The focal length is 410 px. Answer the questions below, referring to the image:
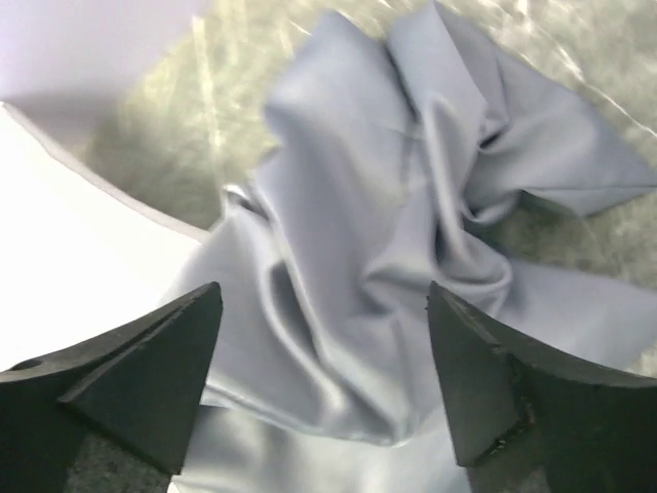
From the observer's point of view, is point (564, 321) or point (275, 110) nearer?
point (564, 321)

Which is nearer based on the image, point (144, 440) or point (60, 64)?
point (144, 440)

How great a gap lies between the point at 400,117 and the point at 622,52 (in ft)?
0.507

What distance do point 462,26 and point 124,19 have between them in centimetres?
36.4

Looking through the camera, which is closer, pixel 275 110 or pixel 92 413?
pixel 92 413

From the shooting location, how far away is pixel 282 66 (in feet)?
1.334

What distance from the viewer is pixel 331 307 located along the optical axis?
0.247 metres

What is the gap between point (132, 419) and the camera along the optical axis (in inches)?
3.45

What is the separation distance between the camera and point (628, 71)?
27.0cm

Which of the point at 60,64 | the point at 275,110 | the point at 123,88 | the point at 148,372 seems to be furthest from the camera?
the point at 123,88

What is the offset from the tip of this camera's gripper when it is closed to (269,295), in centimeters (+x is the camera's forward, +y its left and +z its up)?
(10.5, 3.7, -1.4)

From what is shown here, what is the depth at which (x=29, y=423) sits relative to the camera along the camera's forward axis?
59 mm

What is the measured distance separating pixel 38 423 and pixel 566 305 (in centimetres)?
28.4

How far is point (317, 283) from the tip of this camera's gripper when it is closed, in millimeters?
99

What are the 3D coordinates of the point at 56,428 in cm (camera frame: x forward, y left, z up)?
(6.4, 4.5, -3.0)

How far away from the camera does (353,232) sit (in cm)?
27.6

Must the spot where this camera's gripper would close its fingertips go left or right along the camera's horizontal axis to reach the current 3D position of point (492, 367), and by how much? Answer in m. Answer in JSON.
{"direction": "right", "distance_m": 0.039}

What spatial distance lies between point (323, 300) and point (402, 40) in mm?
211

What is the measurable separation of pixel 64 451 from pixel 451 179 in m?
0.249

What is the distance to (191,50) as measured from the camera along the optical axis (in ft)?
1.547

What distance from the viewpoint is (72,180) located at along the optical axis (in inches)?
14.34

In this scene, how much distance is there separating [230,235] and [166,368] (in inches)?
7.07

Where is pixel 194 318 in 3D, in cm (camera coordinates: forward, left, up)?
(12.3, 4.4, -2.3)

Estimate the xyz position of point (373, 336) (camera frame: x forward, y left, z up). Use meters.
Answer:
(0.244, -0.022, -0.055)

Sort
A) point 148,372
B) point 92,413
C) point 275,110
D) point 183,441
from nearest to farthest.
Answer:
point 92,413
point 148,372
point 183,441
point 275,110

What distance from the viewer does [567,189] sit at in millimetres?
263

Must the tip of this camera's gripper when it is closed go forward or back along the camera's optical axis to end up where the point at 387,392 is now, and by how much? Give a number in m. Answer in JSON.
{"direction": "forward", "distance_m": 0.083}
